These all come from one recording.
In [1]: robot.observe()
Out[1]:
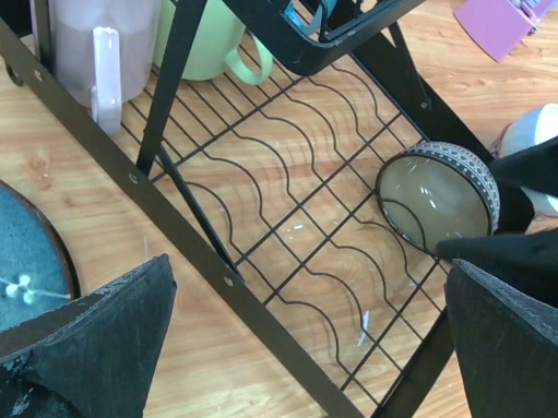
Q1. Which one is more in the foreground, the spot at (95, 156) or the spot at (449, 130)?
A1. the spot at (95, 156)

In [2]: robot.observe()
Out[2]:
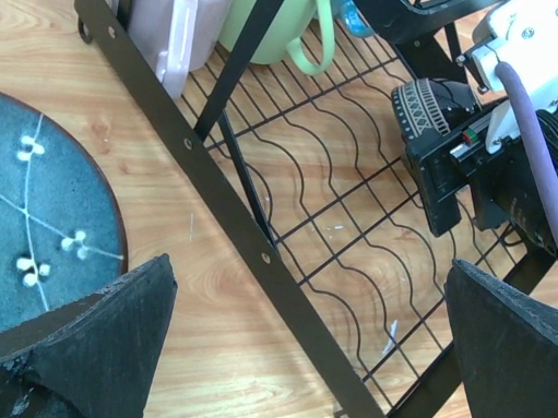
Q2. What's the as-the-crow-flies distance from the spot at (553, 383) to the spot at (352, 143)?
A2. 39.2 centimeters

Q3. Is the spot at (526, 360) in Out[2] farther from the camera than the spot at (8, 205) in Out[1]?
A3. nope

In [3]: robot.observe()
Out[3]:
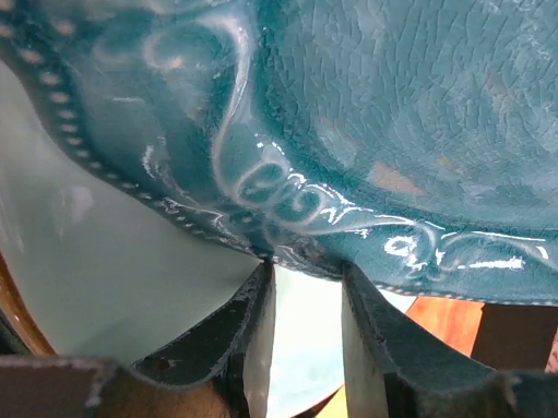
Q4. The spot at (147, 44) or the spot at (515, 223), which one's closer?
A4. the spot at (147, 44)

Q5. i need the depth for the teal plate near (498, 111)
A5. 9.9 centimeters

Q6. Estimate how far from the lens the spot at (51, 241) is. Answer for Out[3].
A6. 10.8 centimeters

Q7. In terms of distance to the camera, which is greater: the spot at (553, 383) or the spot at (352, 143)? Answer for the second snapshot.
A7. the spot at (352, 143)

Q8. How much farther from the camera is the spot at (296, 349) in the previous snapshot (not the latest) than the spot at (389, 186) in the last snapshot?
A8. 25.4 centimeters

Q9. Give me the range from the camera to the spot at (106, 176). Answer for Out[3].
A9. 10.7 centimeters

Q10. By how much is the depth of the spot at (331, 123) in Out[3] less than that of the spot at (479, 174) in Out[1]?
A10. 25.7 centimeters

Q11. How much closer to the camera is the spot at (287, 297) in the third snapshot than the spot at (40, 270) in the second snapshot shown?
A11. 13.1 centimeters

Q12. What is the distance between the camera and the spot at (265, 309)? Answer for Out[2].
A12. 37.2 centimeters

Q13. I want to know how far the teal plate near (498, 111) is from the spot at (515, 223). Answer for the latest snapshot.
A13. 4.1 centimeters

